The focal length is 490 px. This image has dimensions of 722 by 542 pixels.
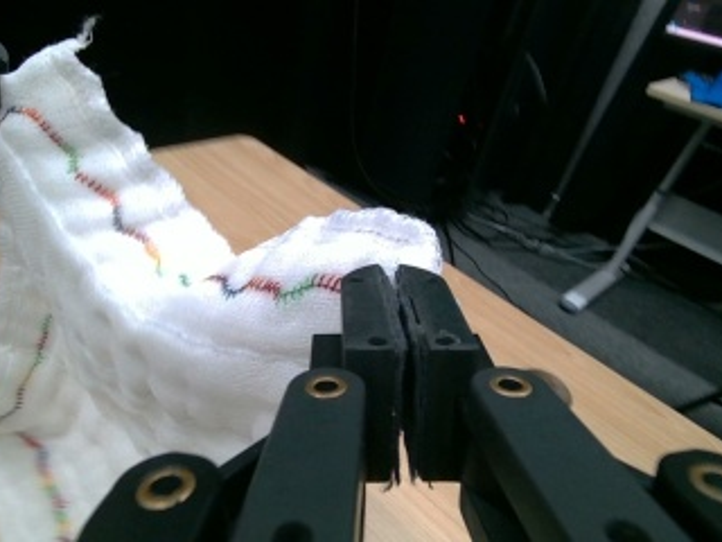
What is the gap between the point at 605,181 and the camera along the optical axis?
6.350 feet

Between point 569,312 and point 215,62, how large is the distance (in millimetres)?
1394

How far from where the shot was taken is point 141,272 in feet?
0.63

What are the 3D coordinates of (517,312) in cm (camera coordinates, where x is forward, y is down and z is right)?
(52.4, 4.4, 16.6)

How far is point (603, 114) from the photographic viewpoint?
1.83 metres

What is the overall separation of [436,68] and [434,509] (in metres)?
1.23

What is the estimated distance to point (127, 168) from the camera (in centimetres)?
21.1

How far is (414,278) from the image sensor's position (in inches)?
4.15

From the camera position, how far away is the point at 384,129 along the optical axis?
4.852 ft

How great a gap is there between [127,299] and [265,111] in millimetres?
1274

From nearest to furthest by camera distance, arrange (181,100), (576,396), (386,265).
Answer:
(386,265) < (576,396) < (181,100)

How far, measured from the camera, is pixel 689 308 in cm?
194.3

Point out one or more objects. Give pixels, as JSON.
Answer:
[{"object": "fine multicoloured zigzag stitch", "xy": [260, 283]}]

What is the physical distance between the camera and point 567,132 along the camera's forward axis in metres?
1.94

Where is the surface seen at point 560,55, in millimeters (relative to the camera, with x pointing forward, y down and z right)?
(1847, -809, 748)

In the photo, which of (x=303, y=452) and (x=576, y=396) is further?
(x=576, y=396)

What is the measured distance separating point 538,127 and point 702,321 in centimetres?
97.7

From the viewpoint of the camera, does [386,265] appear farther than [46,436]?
No
